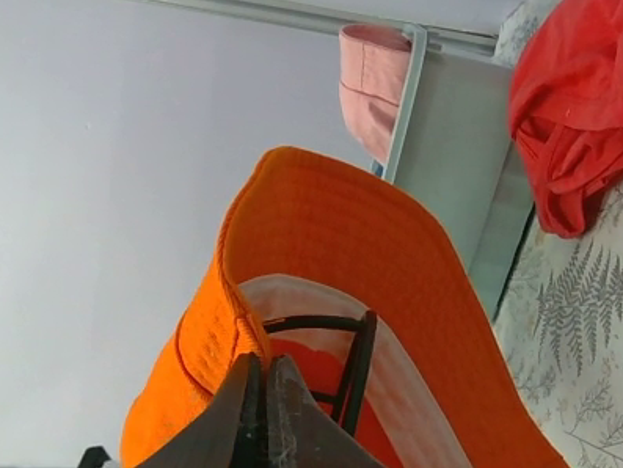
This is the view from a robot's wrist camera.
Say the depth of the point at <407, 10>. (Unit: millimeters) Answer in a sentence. From where the picture was taken, the point at <407, 10> is about 891mm away.
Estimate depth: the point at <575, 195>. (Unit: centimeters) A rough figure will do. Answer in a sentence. The z-distance from the camera to the point at <575, 195> is 45cm.
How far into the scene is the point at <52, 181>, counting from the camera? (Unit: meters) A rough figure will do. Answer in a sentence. The point at <52, 181> sits 0.99m from the camera.
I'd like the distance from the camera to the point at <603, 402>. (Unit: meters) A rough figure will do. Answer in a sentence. The estimated depth of the point at <603, 402> from the camera is 0.39m.
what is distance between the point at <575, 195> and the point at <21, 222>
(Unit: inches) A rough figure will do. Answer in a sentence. The segment joining the point at <575, 195> and the point at <21, 222> has a length of 34in.
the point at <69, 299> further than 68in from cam no
